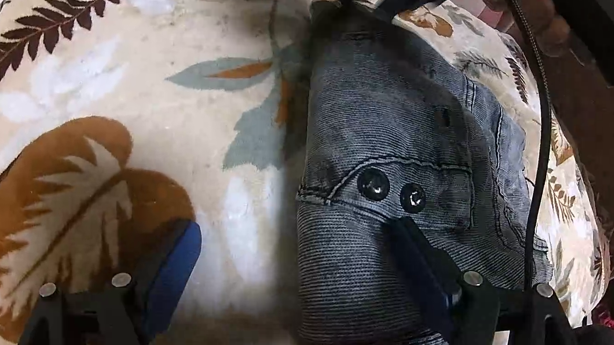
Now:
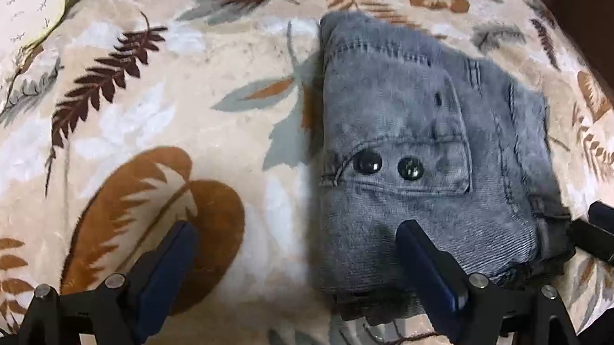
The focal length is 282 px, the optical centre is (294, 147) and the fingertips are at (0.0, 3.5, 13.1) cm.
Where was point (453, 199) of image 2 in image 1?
[451, 236]
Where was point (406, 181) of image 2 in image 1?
[407, 212]
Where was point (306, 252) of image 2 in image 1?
[272, 281]
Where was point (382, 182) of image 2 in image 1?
[385, 211]
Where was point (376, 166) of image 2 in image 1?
[381, 189]
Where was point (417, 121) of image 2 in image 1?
[423, 141]
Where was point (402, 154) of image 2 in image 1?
[407, 179]
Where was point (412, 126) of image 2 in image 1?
[419, 146]
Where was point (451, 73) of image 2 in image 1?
[451, 89]
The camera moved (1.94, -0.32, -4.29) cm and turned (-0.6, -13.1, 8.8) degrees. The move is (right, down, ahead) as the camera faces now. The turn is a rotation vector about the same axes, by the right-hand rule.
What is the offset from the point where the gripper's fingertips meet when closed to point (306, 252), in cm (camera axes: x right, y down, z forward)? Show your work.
Same point in image 1: (272, 281)
Lens distortion: small
Corrected for the turn = (272, 281) rotated by (0.6, 13.1, -8.8) degrees = (357, 276)
Disparity in x = 357 - 306 = 51 px
Pixels from centre = 357 - 294 = 63 px
Depth = (focal length * move right - pixels from centre * move ahead) / disparity = (282 * 1.94 - 63 * (-4.29)) / 51 = (547.08 - (-270.27)) / 51 = 817.35 / 51 = 16.0 cm
Right of the camera ~ 0.7 cm
Down from the camera ~ 6.2 cm
From the fingertips = (right, down, depth) - fingertips = (0.7, 6.2, 16.0) - (0.0, 3.5, 13.1) = (0.7, 2.7, 2.9) cm
Is that point where the fingertips would close? no
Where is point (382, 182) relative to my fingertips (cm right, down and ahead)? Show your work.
Same point in image 1: (385, 211)
Lens distortion: small
Corrected for the turn = (385, 211) rotated by (0.6, 13.1, -8.8) degrees = (473, 193)
Disparity in x = 473 - 382 = 91 px
Pixels from centre = 473 - 294 = 179 px
Depth = (focal length * move right - pixels from centre * move ahead) / disparity = (282 * 1.94 - 179 * (-4.29)) / 91 = (547.08 - (-767.91)) / 91 = 1314.99 / 91 = 14.5 cm
Right of the camera ~ 4.7 cm
Down from the camera ~ 1.8 cm
From the fingertips = (right, down, depth) - fingertips = (4.7, 1.8, 14.5) - (0.0, 3.5, 13.1) = (4.7, -1.7, 1.4) cm
Is that point where the fingertips would close? no
